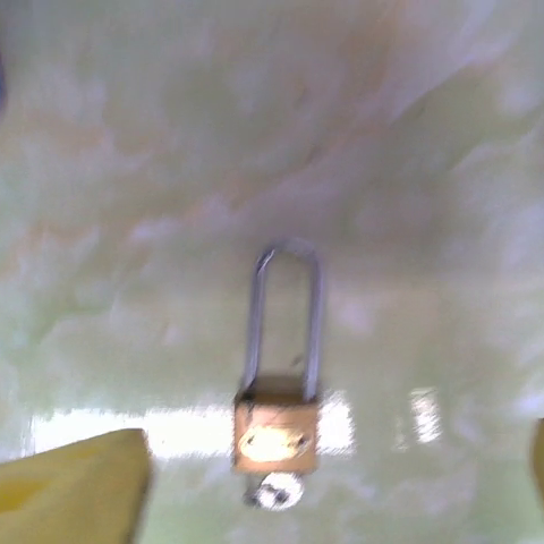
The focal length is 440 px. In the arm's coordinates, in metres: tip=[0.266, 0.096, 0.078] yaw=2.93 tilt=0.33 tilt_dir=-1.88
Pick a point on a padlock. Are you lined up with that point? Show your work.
Padlock: at (275, 418)
Where the gripper would land: (333, 355)
Error right in the picture ≈ -0.021 m
Error up in the picture ≈ -0.020 m
Picture right, in the arm's axes = (cos(yaw), sin(yaw)) = (cos(2.93), sin(2.93)) = (-0.978, 0.210)
Picture up, in the arm's axes = (-sin(yaw), cos(yaw)) = (-0.210, -0.978)
Move = error right · picture right + error up · picture up = -0.021 · (-0.978, 0.210) + (-0.020) · (-0.210, -0.978) = (0.025, 0.015) m
Target = tip + move = (0.266, 0.096) + (0.025, 0.015) = (0.291, 0.111) m
Length of the move = √(0.025² + 0.015²) = 0.029 m
Lined up (within 0.02 m)? 0.029 ≥ 0.02, so no
